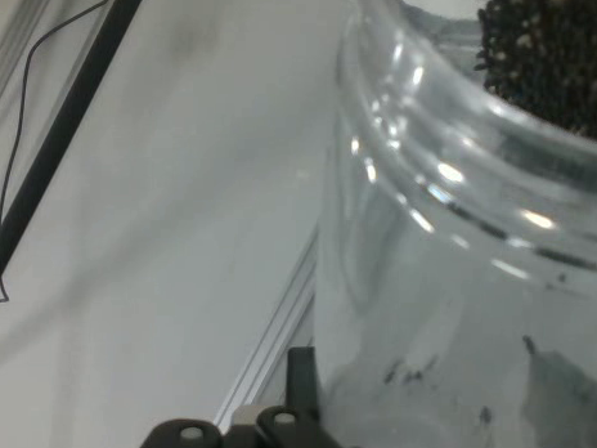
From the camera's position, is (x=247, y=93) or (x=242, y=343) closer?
(x=242, y=343)

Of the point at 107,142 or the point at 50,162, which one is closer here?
the point at 50,162

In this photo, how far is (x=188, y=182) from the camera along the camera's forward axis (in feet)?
5.216

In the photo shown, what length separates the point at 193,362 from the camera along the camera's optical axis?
1328 mm

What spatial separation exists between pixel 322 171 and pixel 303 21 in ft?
1.363

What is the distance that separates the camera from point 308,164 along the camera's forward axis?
4.336 ft

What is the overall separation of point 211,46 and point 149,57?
0.939 feet

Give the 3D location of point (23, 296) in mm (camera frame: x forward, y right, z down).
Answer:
(1894, -667, 177)

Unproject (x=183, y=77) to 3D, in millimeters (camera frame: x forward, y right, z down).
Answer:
(1823, -268, -341)

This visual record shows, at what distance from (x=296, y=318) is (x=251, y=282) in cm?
25.4

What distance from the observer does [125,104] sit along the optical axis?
1.970 metres

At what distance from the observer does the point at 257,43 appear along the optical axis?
1.649m

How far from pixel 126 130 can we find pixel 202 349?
0.773 meters

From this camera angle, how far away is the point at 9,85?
118.35 inches

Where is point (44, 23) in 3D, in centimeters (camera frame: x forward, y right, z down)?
(299.7, -96.6, -76.2)

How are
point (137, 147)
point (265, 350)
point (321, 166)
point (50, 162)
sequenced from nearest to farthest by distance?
point (50, 162), point (265, 350), point (321, 166), point (137, 147)

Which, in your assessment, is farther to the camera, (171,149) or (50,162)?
(171,149)

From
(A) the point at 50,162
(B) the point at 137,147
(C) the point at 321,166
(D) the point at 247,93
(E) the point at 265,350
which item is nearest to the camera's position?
(A) the point at 50,162

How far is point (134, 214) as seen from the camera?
1689 millimetres

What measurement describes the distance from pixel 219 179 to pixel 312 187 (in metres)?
0.284

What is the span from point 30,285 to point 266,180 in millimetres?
817

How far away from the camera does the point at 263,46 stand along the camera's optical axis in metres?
1.622

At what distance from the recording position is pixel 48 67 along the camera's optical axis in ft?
8.609
